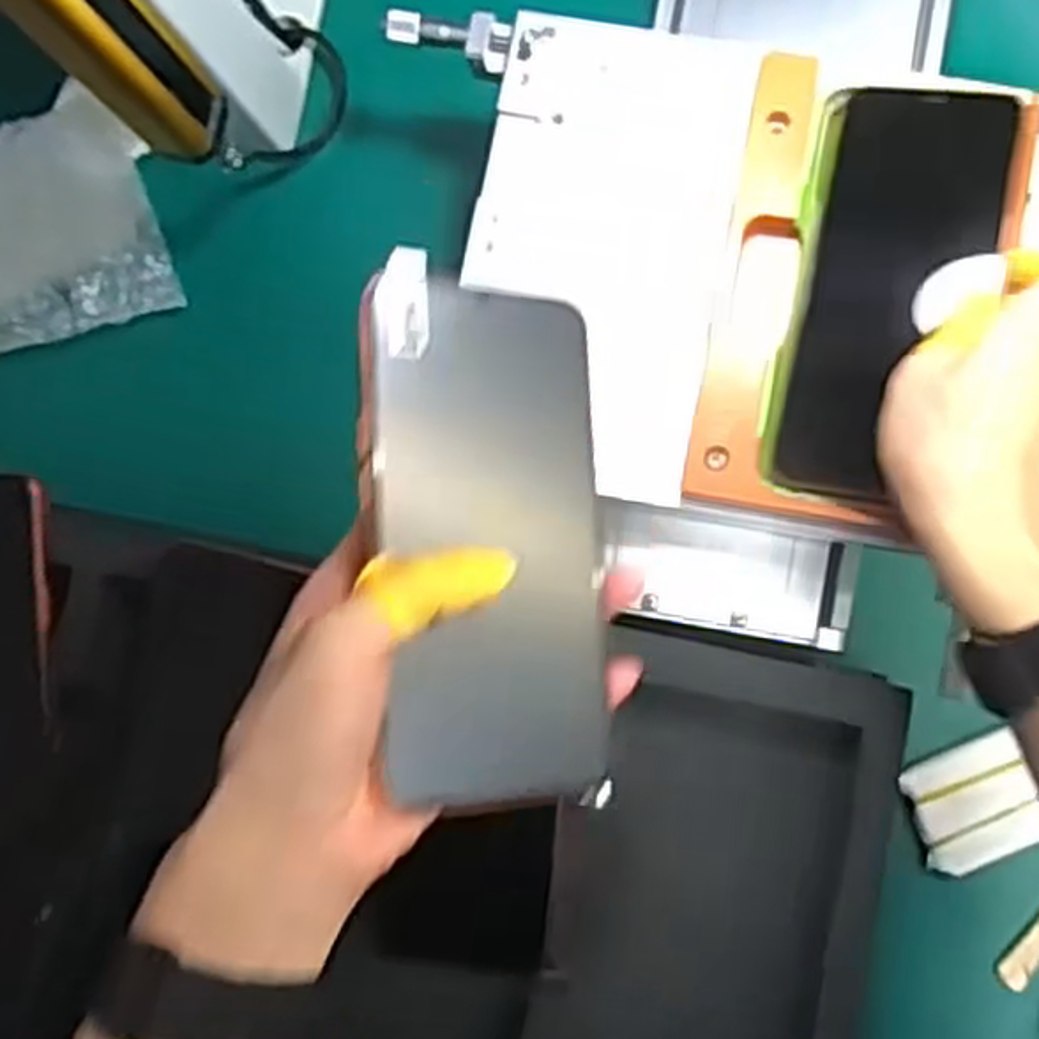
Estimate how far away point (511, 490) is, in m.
0.36
